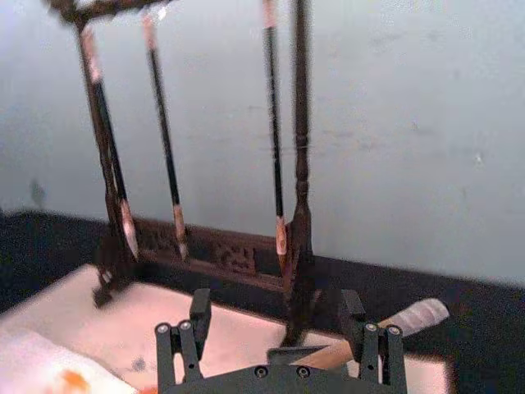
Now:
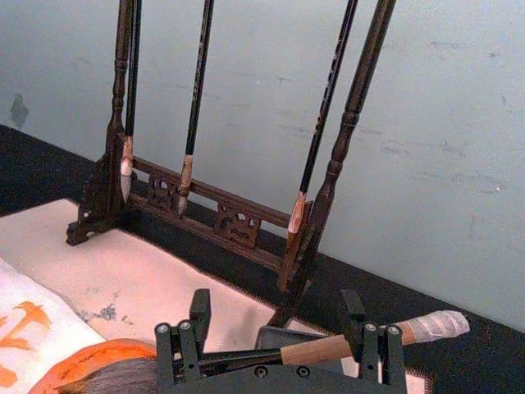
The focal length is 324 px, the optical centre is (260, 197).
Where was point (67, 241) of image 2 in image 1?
[93, 305]
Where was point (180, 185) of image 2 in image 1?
[176, 233]
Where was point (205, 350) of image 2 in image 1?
hidden
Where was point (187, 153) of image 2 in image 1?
[174, 204]
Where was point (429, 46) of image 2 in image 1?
[372, 43]
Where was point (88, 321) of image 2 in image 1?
[121, 376]
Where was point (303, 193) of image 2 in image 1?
[280, 216]
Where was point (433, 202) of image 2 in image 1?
[421, 185]
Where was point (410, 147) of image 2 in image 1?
[383, 139]
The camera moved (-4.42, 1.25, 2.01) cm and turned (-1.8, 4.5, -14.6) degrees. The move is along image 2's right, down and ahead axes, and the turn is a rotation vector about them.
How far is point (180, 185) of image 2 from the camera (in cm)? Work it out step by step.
Match in image 1: (176, 233)
Lens distortion: small
Without the rotation = (176, 233) rotated by (1.8, -4.5, 14.6) degrees = (143, 198)
Parallax in x = 143 - 180 = -37 px
Pixels from centre = 143 - 260 = -117 px
Depth = (focal length * move right - pixels from centre * move ahead) / parallax = (324 * (-4.42) - (-117) * 2.01) / (-37) = (-1432.08 - (-235.17)) / (-37) = -1196.91 / (-37) = 32.3 cm
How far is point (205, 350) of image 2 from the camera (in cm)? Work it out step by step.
Match in image 1: hidden, so can't triangulate
Depth by eye ≈ 27.4 cm
